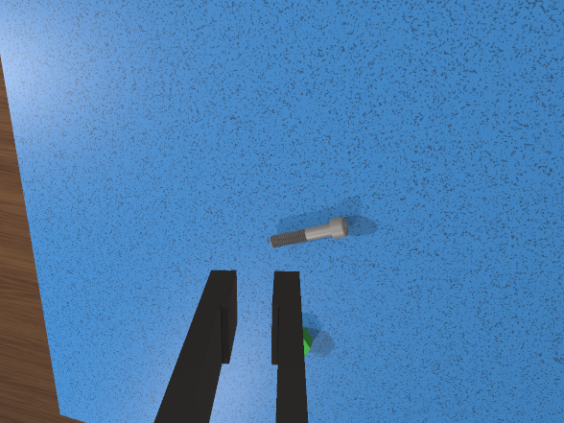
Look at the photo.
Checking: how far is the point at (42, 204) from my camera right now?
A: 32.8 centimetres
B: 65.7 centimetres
A
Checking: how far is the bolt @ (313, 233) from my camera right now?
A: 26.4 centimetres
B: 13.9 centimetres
A
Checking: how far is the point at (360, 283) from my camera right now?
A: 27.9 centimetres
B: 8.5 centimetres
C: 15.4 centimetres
A
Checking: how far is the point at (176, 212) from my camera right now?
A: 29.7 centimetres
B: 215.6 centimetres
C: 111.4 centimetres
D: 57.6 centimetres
A
